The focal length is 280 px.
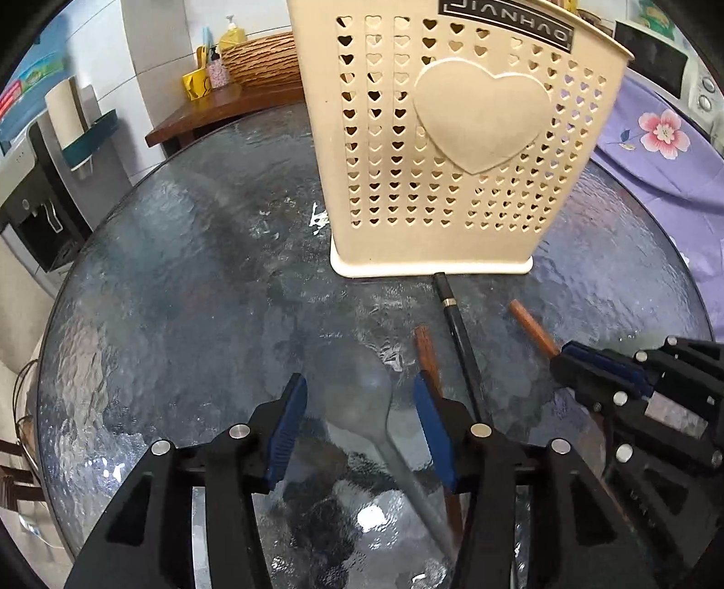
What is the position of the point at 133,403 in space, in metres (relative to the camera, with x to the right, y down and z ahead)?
(-0.138, 0.064, 0.117)

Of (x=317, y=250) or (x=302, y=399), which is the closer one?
(x=302, y=399)

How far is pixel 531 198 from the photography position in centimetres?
11.5

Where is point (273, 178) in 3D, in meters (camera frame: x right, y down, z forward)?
(-0.082, -0.109, 0.237)

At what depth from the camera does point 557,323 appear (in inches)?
5.55

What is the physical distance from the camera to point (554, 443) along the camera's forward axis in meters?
0.060

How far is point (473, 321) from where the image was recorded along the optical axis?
0.473 feet

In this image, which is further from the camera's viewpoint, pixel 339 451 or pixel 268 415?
pixel 339 451

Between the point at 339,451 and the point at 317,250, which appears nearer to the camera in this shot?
the point at 339,451

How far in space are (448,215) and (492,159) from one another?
0.122 feet

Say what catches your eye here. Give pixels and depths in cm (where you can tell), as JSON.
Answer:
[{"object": "cream utensil holder", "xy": [454, 149], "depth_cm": 9.5}, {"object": "woven basket", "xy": [262, 60]}, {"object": "round table", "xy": [180, 296], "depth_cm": 16.1}, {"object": "purple flowered cloth", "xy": [659, 149]}, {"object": "clear spoon", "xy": [358, 401]}, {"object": "black chopstick", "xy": [458, 328], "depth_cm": 13.7}]

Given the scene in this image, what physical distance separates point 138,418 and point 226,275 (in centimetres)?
11.0

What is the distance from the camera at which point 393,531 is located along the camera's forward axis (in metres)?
0.086

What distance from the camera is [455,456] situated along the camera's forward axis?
67 mm

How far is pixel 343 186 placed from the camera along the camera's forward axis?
0.113 metres

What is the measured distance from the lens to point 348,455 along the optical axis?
10.7cm

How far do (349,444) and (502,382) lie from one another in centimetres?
8.1

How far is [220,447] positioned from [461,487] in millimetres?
69
